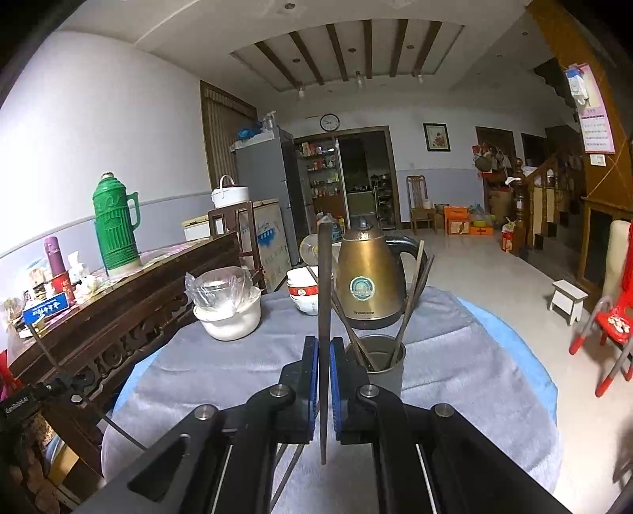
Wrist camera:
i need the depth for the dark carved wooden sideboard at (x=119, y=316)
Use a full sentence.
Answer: The distance from the camera to the dark carved wooden sideboard at (x=119, y=316) comes out to 18 inches.
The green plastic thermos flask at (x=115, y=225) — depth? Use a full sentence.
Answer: From the lens, the green plastic thermos flask at (x=115, y=225) is about 20 inches away.
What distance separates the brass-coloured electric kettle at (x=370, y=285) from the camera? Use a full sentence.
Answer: The picture puts the brass-coloured electric kettle at (x=370, y=285) at a depth of 19 inches.
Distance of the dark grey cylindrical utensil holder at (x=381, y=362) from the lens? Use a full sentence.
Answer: From the lens, the dark grey cylindrical utensil holder at (x=381, y=362) is about 12 inches away.
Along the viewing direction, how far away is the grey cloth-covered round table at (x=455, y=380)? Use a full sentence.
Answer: The range from the camera to the grey cloth-covered round table at (x=455, y=380) is 13 inches.
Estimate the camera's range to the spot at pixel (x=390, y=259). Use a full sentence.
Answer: The distance from the camera to the spot at pixel (x=390, y=259) comes out to 19 inches.
